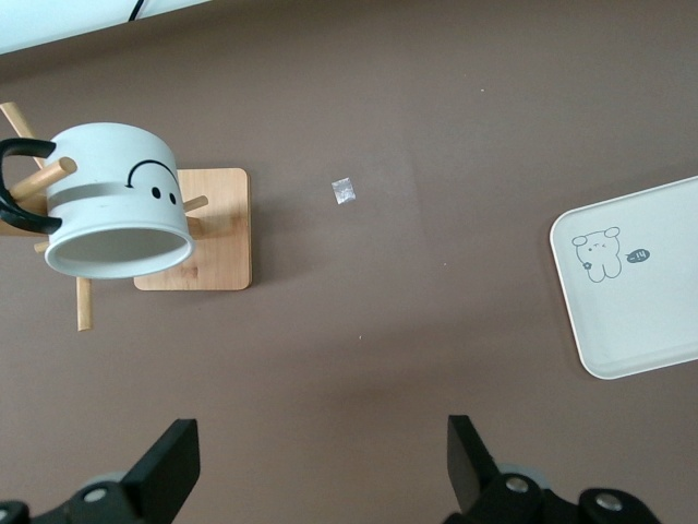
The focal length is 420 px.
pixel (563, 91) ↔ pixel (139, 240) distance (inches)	20
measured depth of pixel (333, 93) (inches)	22
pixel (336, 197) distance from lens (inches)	22
